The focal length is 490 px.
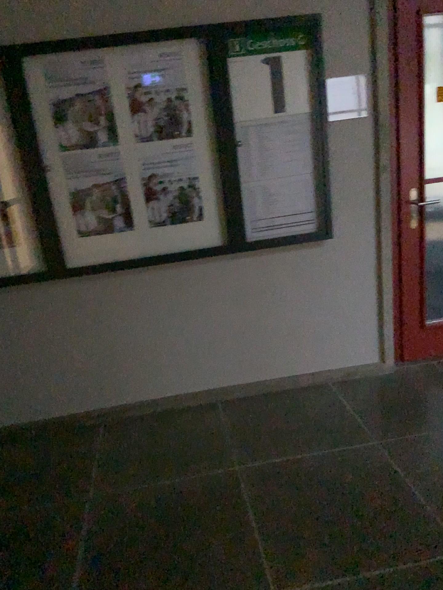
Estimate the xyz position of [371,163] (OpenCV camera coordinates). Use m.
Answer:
(0.84, -0.69, 2.71)

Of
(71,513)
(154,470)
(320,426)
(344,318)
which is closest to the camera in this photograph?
(71,513)

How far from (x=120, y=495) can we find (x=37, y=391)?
0.91 m

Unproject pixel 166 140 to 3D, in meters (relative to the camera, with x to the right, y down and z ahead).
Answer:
(-0.28, -0.76, 2.51)

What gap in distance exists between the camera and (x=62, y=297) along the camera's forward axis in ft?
8.70

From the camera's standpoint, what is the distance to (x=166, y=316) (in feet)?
9.06

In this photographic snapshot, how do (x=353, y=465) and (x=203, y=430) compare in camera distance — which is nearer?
(x=353, y=465)

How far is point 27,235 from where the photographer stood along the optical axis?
8.23 ft

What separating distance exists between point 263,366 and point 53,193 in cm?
152

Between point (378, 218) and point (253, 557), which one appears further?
point (378, 218)

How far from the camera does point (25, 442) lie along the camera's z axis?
8.69 feet

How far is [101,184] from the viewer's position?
252cm

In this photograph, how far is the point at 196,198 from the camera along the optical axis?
2605 mm

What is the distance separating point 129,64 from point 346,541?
2.29 m

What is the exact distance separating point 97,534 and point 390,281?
2101mm

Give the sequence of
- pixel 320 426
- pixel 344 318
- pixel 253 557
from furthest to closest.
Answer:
pixel 344 318 > pixel 320 426 > pixel 253 557

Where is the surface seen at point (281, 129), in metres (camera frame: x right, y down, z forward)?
(0.32, -0.84, 2.58)

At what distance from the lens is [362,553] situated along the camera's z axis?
1721 mm

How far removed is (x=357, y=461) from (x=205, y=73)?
1.98m

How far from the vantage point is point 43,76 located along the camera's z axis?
7.70 ft

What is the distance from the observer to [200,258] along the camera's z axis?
2701mm

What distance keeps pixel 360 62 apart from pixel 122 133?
128cm

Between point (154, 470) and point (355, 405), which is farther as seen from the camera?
point (355, 405)
